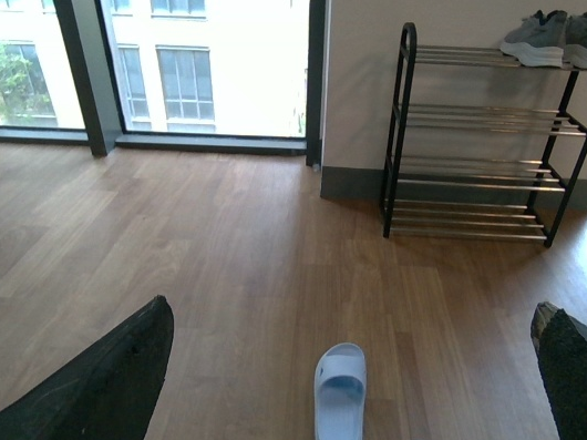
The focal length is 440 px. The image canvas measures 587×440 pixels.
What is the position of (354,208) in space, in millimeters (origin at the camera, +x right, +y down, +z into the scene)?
(182, -32, 1304)

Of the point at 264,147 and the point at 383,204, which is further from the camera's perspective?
the point at 264,147

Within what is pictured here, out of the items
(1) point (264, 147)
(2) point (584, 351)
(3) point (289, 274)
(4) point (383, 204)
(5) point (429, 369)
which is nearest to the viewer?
(2) point (584, 351)

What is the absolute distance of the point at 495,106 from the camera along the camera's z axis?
1.237 m

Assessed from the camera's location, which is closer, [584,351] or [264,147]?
[584,351]

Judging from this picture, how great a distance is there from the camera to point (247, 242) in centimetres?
116.3

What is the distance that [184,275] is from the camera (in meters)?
1.051

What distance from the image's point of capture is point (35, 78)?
6.168ft

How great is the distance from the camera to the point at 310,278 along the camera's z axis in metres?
1.034

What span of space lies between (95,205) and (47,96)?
2.921ft

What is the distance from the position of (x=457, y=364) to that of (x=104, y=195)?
1.123m

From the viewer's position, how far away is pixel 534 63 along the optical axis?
1.005 metres

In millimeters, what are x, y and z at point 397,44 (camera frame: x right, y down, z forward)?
(275, -464, 1160)

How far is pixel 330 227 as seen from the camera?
4.007 feet

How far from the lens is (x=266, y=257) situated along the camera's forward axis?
110.5 centimetres

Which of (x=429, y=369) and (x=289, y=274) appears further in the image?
(x=289, y=274)

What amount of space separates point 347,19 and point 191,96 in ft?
2.997

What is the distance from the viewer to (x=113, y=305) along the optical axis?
3.189ft

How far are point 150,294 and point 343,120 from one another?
71.0 cm

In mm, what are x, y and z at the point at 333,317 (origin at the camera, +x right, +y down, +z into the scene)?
(85, 205, 927)

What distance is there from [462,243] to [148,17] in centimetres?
141.2

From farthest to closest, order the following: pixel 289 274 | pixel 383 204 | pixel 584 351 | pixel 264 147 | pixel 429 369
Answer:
pixel 264 147
pixel 383 204
pixel 289 274
pixel 429 369
pixel 584 351

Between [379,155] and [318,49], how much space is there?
1.364 ft
